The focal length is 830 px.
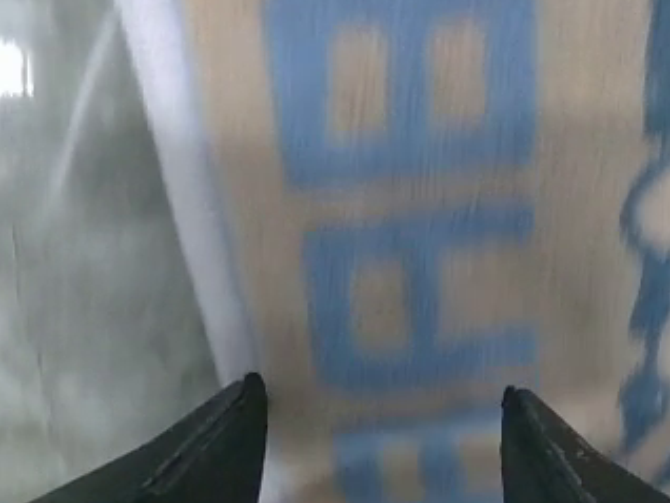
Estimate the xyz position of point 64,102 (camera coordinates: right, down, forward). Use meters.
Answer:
(-0.040, -0.022, 0.129)

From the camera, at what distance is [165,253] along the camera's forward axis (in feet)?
0.47

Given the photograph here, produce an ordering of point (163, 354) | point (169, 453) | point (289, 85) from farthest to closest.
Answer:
point (163, 354) → point (289, 85) → point (169, 453)

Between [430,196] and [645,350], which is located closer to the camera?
[430,196]

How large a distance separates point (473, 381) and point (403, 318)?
0.02 m

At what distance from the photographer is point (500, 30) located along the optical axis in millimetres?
125

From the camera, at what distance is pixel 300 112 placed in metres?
0.13

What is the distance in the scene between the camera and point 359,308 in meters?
0.15

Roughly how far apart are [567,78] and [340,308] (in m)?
0.06

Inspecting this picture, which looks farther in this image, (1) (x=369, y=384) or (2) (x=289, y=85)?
(1) (x=369, y=384)

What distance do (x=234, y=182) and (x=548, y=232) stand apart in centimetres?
5.5

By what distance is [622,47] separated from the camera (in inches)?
5.07

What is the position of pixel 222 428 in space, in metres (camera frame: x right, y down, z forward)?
(-0.016, 0.026, 0.120)

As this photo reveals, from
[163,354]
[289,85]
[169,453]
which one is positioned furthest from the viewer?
[163,354]

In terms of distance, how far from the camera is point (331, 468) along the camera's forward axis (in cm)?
16.6

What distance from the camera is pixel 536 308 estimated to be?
151 mm

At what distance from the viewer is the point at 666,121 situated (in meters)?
0.14

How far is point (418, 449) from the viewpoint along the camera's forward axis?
0.545ft

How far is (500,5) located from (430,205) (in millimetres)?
34

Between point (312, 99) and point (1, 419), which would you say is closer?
point (312, 99)

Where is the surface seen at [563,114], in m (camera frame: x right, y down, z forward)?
(0.037, -0.022, 0.133)

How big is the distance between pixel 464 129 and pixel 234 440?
6.1 cm

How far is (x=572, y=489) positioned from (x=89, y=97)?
0.09 metres
